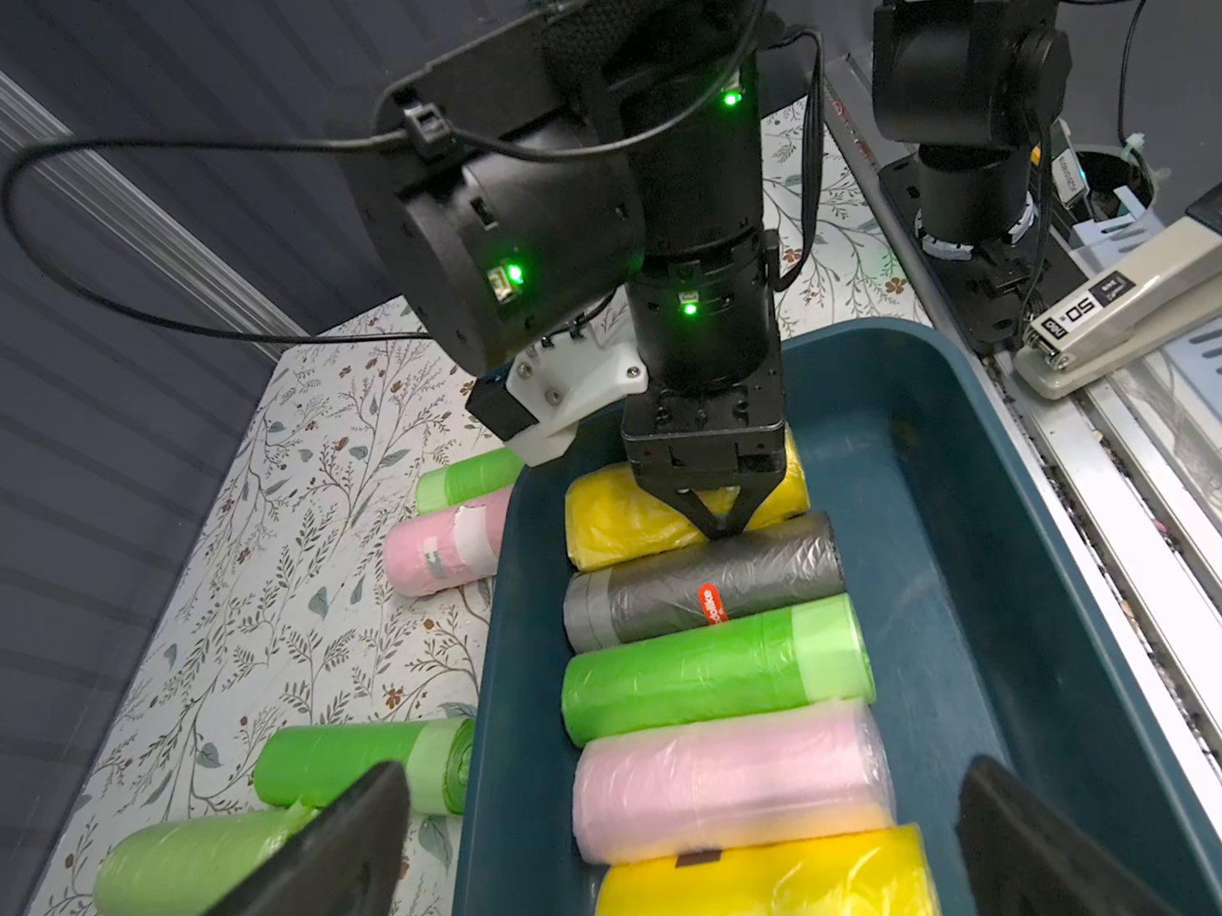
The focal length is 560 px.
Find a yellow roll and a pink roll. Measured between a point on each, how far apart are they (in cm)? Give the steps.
Yellow roll: at (825, 901), depth ≈ 19.1 cm
Pink roll: at (764, 777), depth ≈ 21.3 cm
Gap in the image plane ≈ 3.4 cm
Depth gap = 21.3 − 19.1 = 2.2 cm
Total distance = √(gap in the image plane² + depth gap²) = √(3.4² + 2.2²) = 4.0 cm
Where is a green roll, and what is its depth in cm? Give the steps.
Location: (775, 660)
Opposite edges: (563, 716), (864, 646)
Size in the image = √((864 − 563)² + (716 − 646)²) = 309 px
Actual size ≈ 14.4 cm
Distance = focal length × actual size / size in the image = 560 × 14.4 / 309 = 26.1 cm
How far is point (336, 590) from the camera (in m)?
0.45
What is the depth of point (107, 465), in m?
0.54
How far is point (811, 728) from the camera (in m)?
0.22
